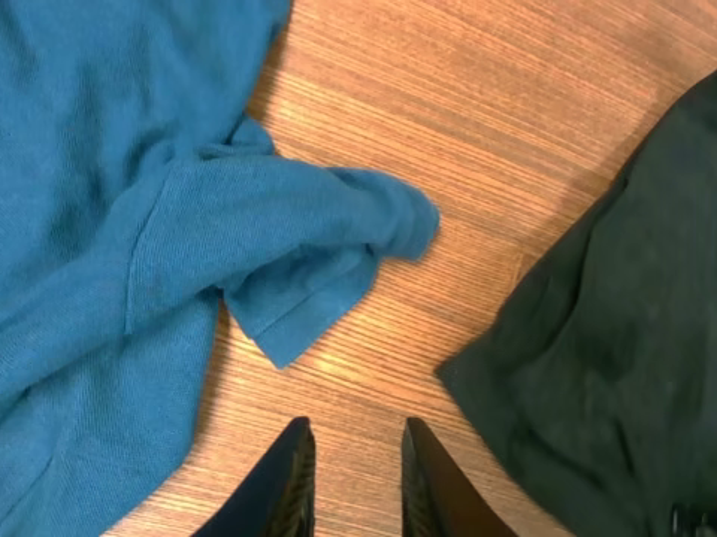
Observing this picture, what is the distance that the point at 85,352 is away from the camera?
18.3cm

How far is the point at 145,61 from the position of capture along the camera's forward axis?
204mm

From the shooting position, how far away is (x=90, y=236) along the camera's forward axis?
0.20m

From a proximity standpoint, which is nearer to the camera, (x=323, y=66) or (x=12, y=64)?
(x=12, y=64)

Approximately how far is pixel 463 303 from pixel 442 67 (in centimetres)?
12.9

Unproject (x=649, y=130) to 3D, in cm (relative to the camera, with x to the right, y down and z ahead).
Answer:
(17.8, -8.5, 29.3)

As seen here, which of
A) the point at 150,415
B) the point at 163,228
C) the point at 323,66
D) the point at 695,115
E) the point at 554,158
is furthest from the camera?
the point at 695,115

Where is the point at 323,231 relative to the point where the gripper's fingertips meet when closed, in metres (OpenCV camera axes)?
(-0.014, -0.049, 0.101)

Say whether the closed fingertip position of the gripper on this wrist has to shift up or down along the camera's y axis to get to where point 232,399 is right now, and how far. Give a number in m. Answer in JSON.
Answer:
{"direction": "down", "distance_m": 0.026}

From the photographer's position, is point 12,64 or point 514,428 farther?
point 514,428

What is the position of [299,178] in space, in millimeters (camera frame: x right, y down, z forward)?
(-24, -36, 196)

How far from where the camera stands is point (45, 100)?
19.4 cm

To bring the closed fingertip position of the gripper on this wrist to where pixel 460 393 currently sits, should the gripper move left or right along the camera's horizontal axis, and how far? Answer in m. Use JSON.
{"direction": "right", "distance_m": 0.052}

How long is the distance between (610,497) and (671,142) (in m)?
0.21

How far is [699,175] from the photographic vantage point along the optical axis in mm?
294

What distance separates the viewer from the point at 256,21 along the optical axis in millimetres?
227

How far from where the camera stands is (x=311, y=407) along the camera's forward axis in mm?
230

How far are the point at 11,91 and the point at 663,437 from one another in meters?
0.36

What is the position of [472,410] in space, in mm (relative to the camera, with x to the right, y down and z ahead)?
(59, 73, 248)

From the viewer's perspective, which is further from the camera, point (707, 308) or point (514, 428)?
point (707, 308)

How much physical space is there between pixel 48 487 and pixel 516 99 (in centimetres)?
29.2

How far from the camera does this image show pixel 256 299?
0.707 ft

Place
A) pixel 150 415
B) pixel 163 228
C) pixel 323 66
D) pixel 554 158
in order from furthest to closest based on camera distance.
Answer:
pixel 554 158, pixel 323 66, pixel 150 415, pixel 163 228

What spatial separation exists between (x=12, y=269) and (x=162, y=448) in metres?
0.09

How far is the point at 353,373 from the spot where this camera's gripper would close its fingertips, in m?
0.14

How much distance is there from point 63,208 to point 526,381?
9.21 inches

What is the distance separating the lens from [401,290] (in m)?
0.25
